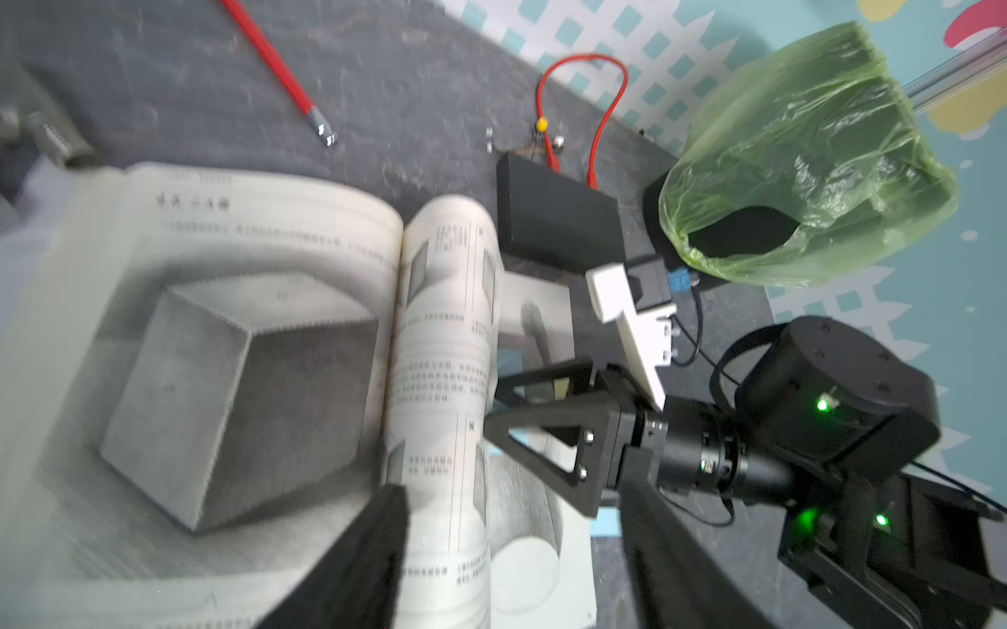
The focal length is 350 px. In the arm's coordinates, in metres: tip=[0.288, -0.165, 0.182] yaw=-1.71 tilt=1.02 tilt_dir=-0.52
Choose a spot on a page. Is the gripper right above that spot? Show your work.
Page: pixel (452, 269)
Where the gripper would land: (411, 496)
Gap right in the image ≈ 0.010 m
Gap up in the image ≈ 0.115 m
Image right, in the arm's axes = (cos(yaw), sin(yaw)) = (cos(-1.71), sin(-1.71)) = (-0.139, -0.990)
Image up, in the arm's axes = (-sin(yaw), cos(yaw)) = (0.990, -0.139)
Move = gap right · image right + gap up · image up = 0.010 · (-0.139, -0.990) + 0.115 · (0.990, -0.139) = (0.112, -0.026) m
New position = tip + move = (0.288, -0.165) + (0.112, -0.026) = (0.400, -0.191) m
Length of the move = √(0.112² + (-0.026)²) = 0.115 m
Lined up (within 0.02 m)? 0.115 ≥ 0.02, so no
